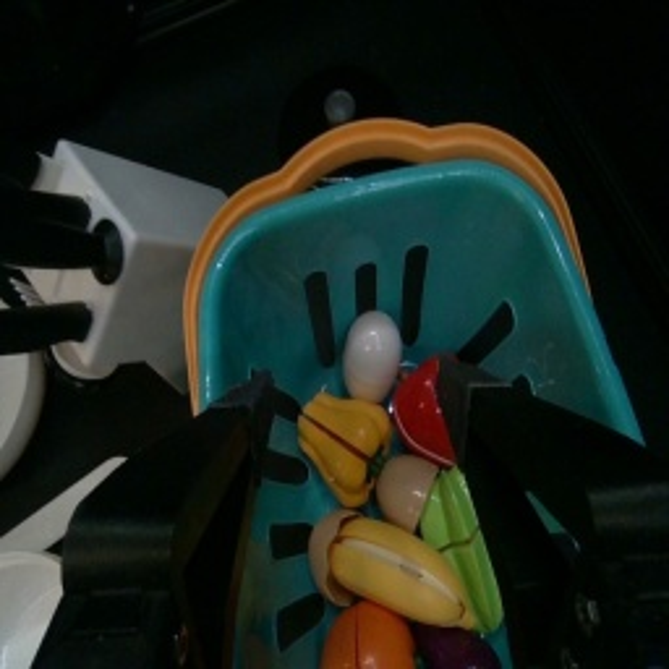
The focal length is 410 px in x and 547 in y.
Input: Which is farther away in this picture, the spot at pixel [48, 296] or the spot at pixel [186, 450]?
Output: the spot at pixel [48, 296]
Input: Which is further into the scene, the spot at pixel [346, 338] or the spot at pixel [482, 40]?
Output: the spot at pixel [482, 40]
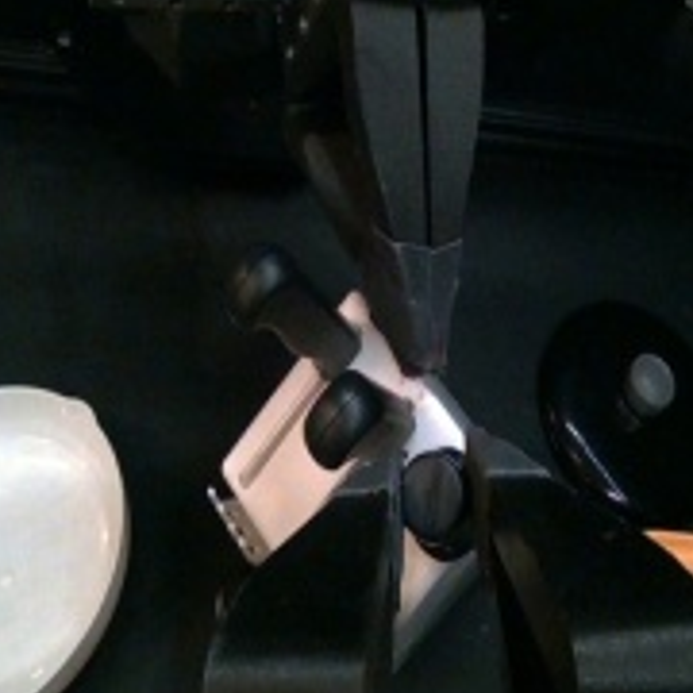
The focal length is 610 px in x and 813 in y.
Input: Which is farther away in this picture, the spot at pixel [590, 533] or the spot at pixel [13, 290]?
Output: the spot at pixel [13, 290]
Input: Which is further into the scene, the spot at pixel [610, 467] or the spot at pixel [660, 182]?
Output: the spot at pixel [660, 182]
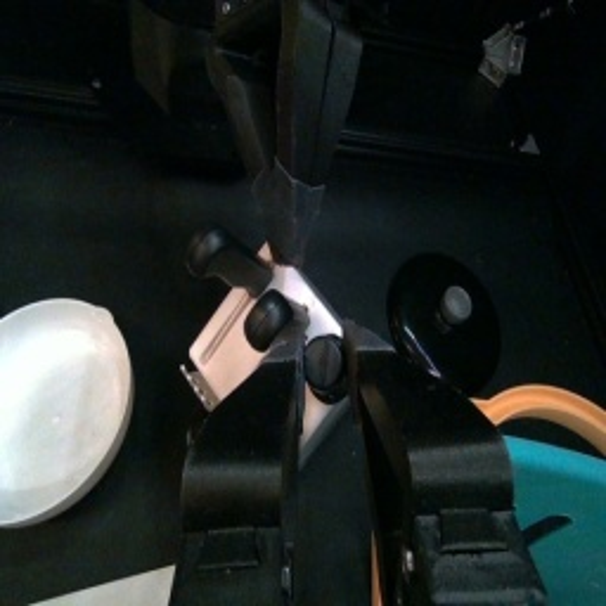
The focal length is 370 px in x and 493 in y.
Input: Which is farther away in this picture, the spot at pixel [543, 117] or the spot at pixel [126, 117]?
Output: the spot at pixel [543, 117]
Input: Which is further into the scene, the spot at pixel [88, 164] or the spot at pixel [110, 583]?
Output: the spot at pixel [88, 164]
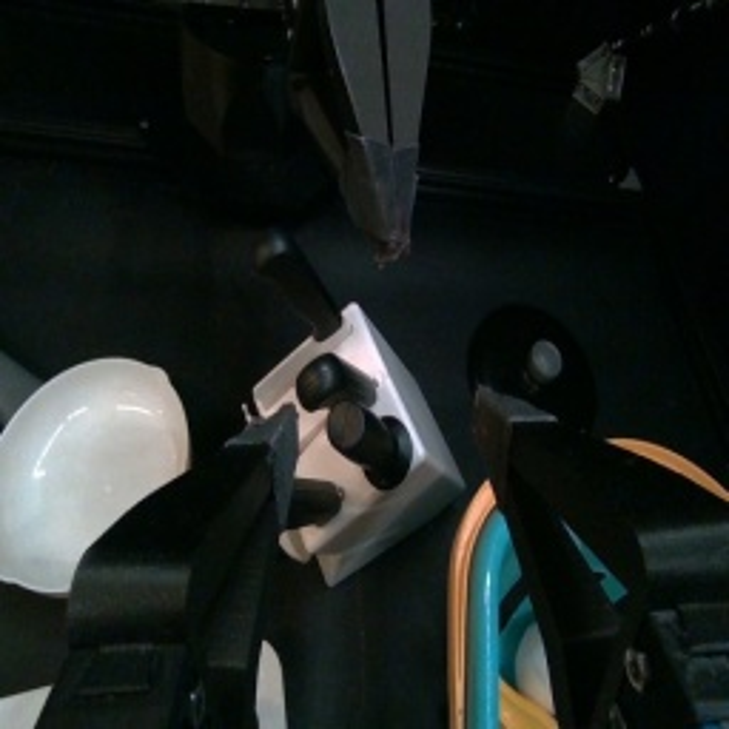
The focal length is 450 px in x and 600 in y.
Input: Which is farther away in this picture, the spot at pixel [331, 263] or the spot at pixel [636, 511]?
Output: the spot at pixel [331, 263]
Input: Which is further into the scene, the spot at pixel [476, 374] or the spot at pixel [479, 696]?
Output: the spot at pixel [476, 374]
